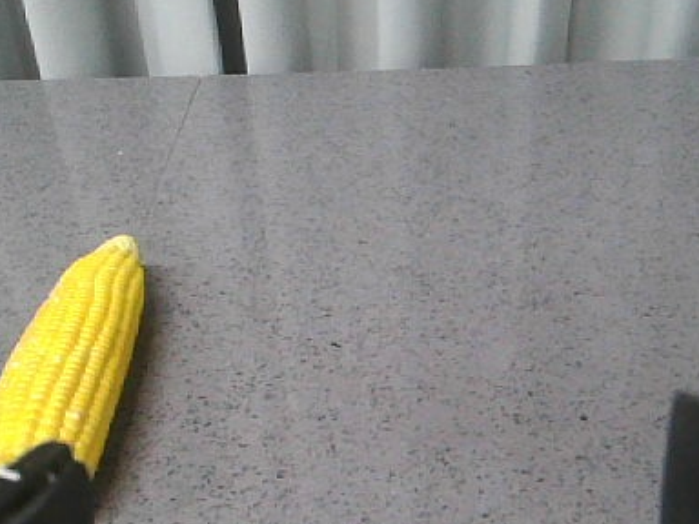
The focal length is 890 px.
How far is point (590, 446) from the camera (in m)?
0.388
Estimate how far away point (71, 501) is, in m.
0.108
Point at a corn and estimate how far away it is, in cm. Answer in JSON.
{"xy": [62, 364], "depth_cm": 37.4}
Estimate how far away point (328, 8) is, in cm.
74.3
